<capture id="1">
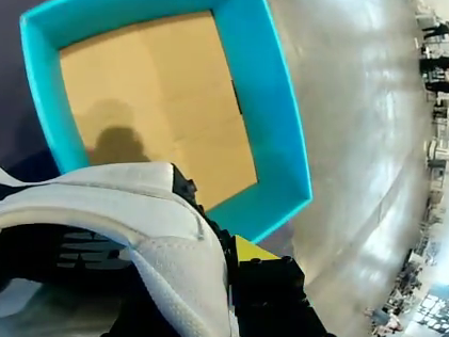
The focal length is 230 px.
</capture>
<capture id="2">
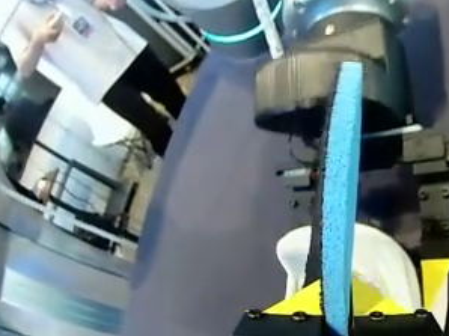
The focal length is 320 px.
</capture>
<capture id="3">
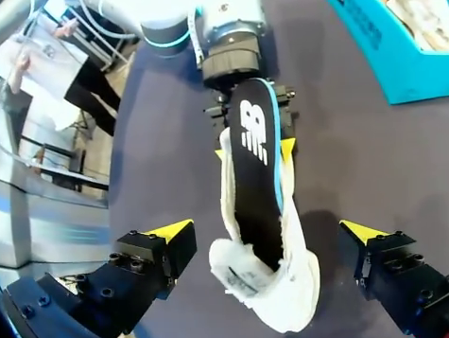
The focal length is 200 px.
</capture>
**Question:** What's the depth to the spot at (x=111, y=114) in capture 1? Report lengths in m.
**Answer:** 0.30 metres

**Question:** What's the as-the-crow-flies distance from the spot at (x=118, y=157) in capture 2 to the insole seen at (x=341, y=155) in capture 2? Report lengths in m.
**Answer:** 3.06 metres

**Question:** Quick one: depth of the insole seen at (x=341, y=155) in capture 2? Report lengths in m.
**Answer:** 0.09 metres

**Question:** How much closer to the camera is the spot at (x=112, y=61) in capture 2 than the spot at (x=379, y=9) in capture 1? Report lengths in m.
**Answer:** 0.86 metres

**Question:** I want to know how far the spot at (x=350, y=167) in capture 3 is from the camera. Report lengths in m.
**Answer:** 0.25 metres

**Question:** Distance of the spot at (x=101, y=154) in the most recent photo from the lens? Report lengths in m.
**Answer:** 1.83 metres

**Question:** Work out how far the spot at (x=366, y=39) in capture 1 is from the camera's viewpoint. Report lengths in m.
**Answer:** 2.01 metres

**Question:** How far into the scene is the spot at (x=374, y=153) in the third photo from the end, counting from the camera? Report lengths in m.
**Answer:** 2.45 metres

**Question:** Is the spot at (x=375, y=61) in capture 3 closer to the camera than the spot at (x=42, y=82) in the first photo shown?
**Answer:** No

